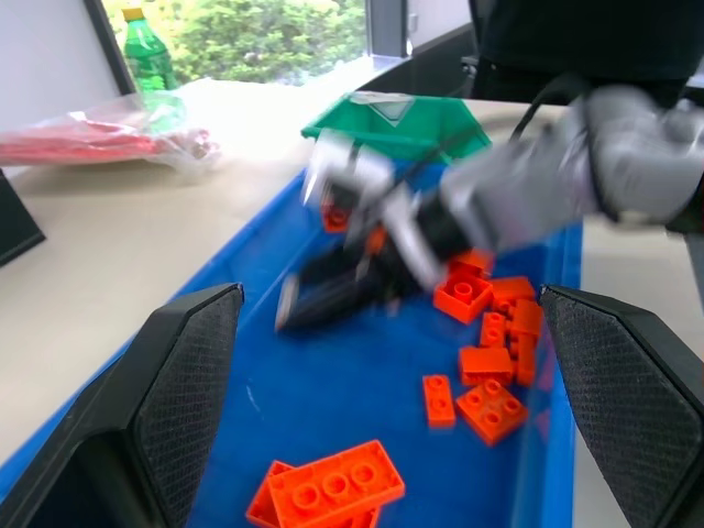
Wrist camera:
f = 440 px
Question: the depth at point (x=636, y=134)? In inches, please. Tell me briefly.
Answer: In camera coordinates, point (x=636, y=134) has a depth of 8.4 inches.

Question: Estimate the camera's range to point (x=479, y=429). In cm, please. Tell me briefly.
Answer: Point (x=479, y=429) is at a depth of 23.2 centimeters.

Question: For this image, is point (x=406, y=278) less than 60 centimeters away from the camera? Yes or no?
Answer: yes

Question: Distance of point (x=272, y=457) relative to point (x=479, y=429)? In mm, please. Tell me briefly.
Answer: distance from point (x=479, y=429) to point (x=272, y=457) is roughly 112 millimeters

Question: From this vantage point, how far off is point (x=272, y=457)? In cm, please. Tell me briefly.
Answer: Point (x=272, y=457) sits 23.3 centimeters from the camera.

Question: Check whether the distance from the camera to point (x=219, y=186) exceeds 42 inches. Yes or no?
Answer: no

